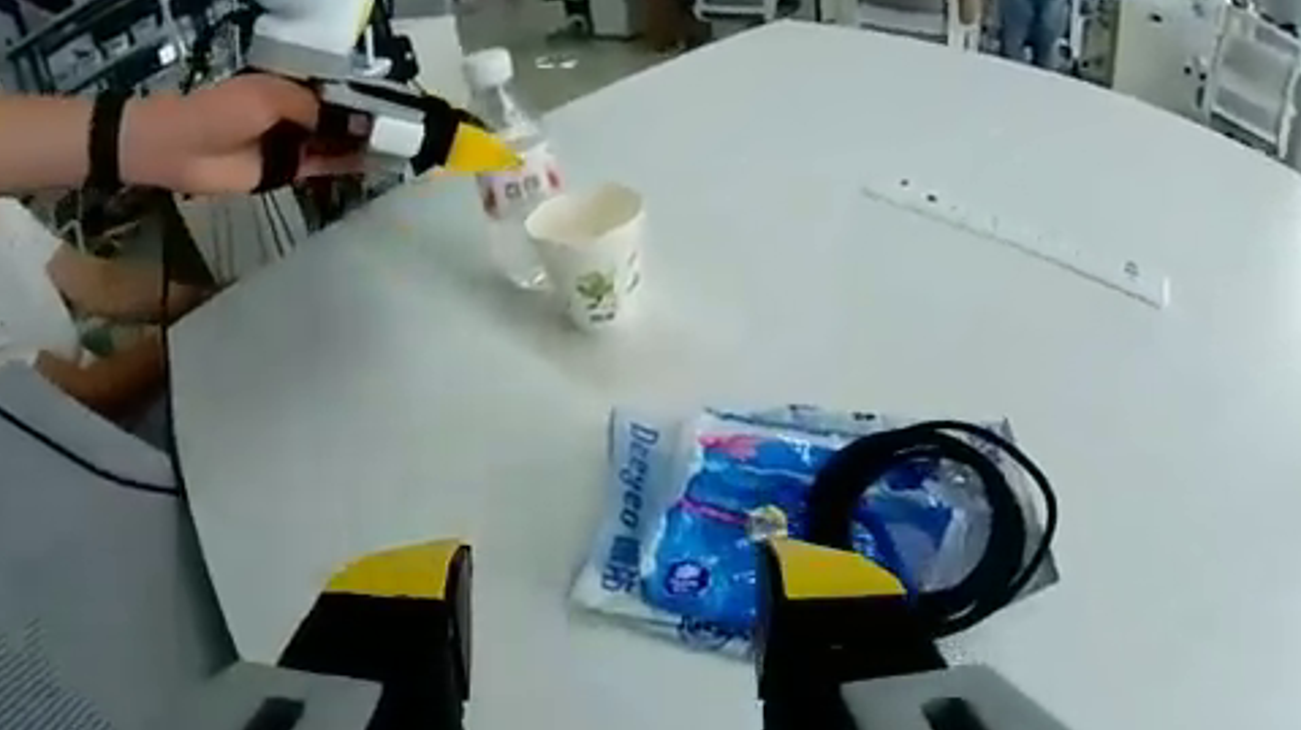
What's the actual width across the cup? Use cm. Answer in JSON.
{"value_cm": 5.8}
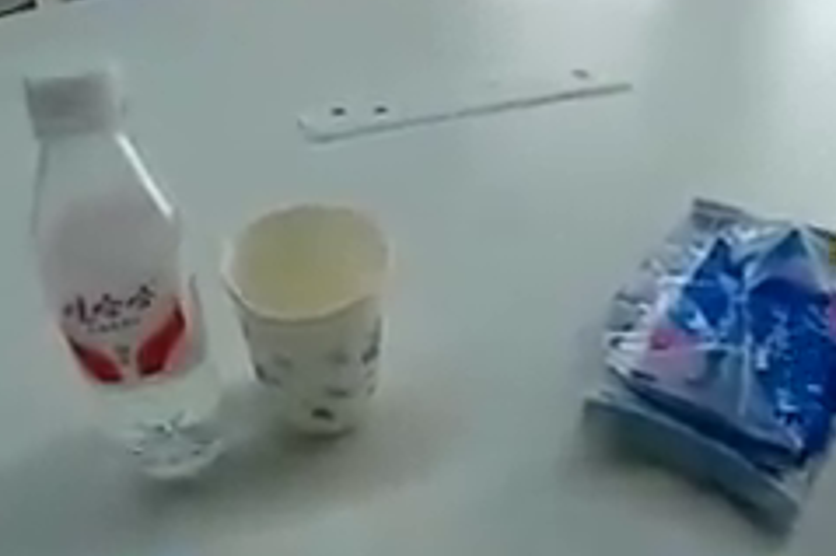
What's the actual width across the white paper cup at pixel x=306, y=267? Use cm. Answer in JSON.
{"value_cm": 5.3}
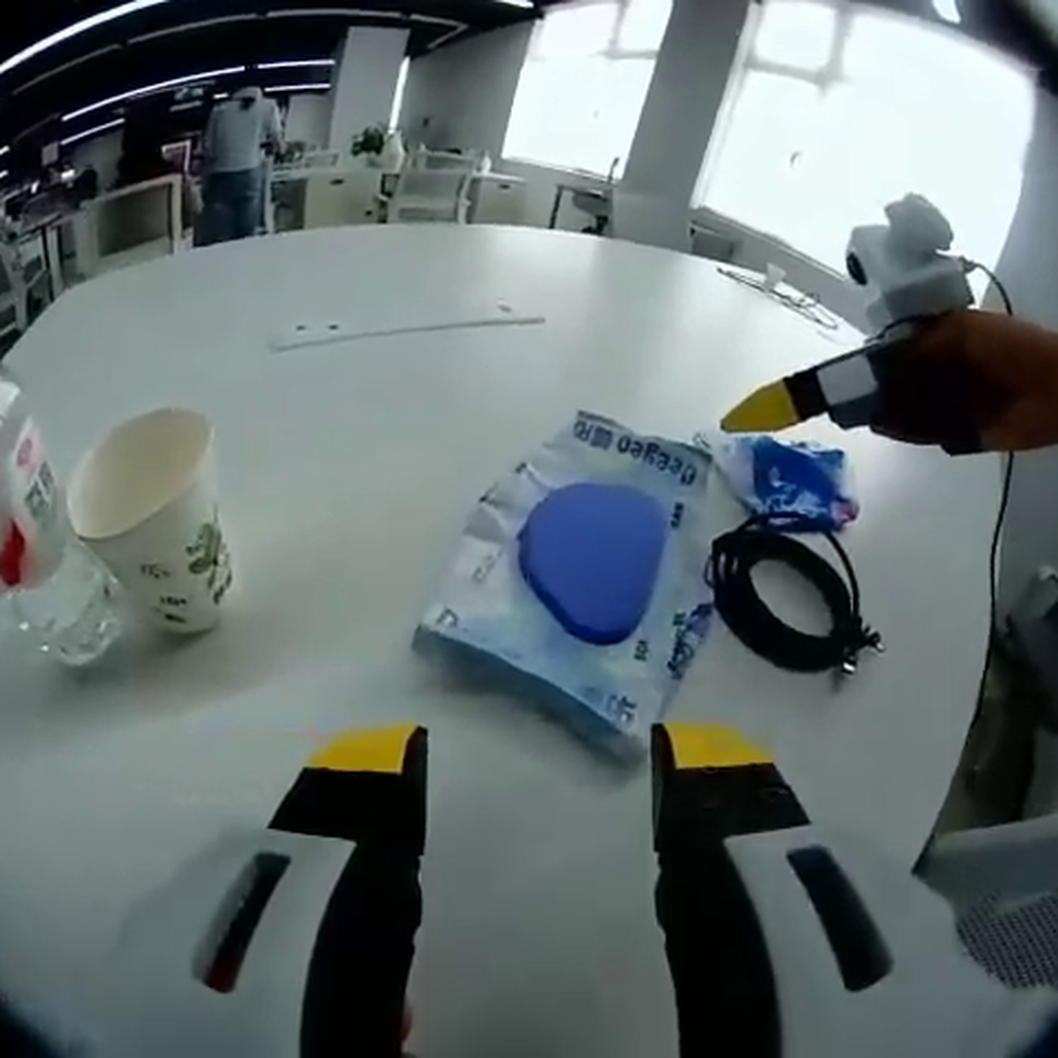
What's the actual width across the blue tissue pack at pixel x=594, y=638? Use cm. Answer in JSON.
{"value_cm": 13.3}
